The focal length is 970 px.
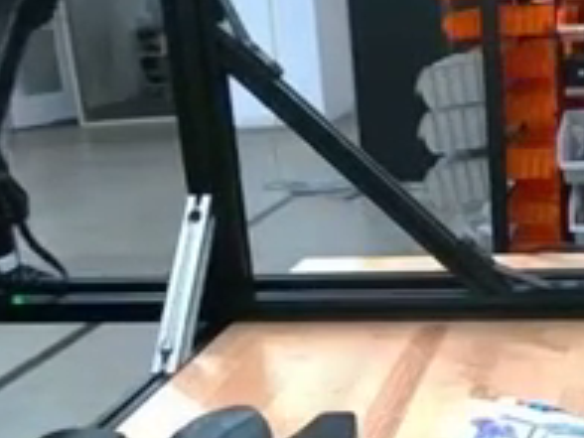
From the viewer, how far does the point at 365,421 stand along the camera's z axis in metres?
0.666

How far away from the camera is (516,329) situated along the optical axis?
79.3 centimetres

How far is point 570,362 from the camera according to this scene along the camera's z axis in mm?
705

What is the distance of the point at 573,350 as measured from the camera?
2.391ft

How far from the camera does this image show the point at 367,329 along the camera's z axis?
0.853 m
